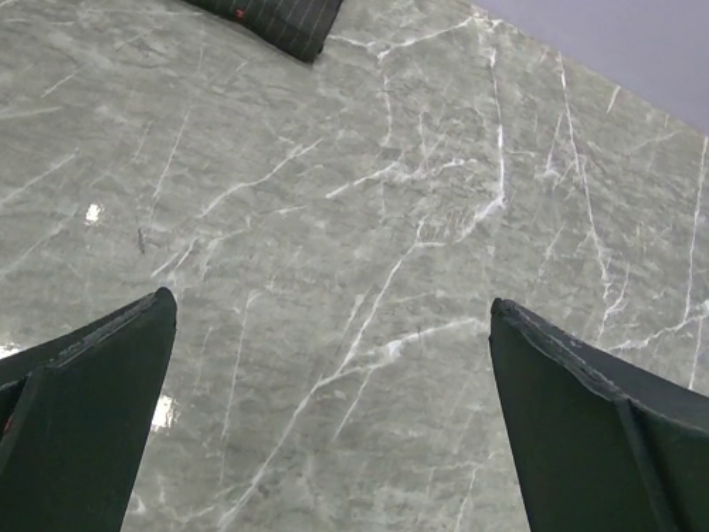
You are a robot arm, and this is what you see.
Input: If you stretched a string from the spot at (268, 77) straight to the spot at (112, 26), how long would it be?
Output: 128 mm
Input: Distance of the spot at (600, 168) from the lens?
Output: 603 mm
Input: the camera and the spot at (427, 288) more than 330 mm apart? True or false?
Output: True
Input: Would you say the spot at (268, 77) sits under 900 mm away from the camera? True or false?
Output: True
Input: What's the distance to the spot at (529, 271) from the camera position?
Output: 500 mm
